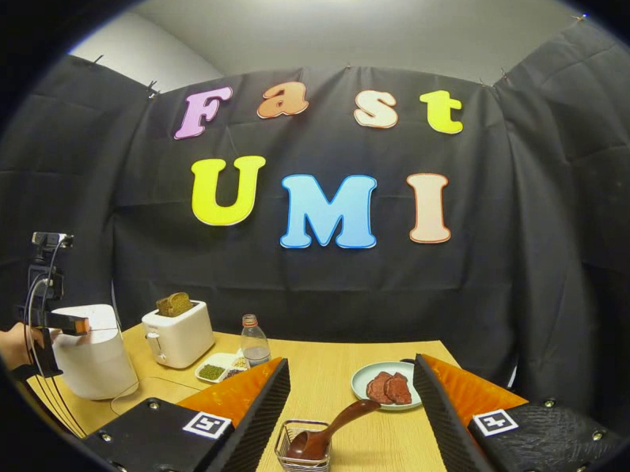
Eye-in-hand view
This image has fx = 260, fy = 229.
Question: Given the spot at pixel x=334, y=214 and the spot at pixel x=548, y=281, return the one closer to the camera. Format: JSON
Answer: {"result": "spot at pixel x=548, y=281"}

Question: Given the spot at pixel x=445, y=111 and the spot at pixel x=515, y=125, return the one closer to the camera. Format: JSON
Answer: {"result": "spot at pixel x=515, y=125"}

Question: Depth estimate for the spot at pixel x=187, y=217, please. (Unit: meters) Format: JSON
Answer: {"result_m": 0.970}

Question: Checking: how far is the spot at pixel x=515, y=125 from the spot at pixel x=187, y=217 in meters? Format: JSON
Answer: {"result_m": 1.431}

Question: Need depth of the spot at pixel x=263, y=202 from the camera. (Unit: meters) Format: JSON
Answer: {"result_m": 0.948}

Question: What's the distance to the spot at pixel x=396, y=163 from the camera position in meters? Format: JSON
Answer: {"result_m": 0.890}

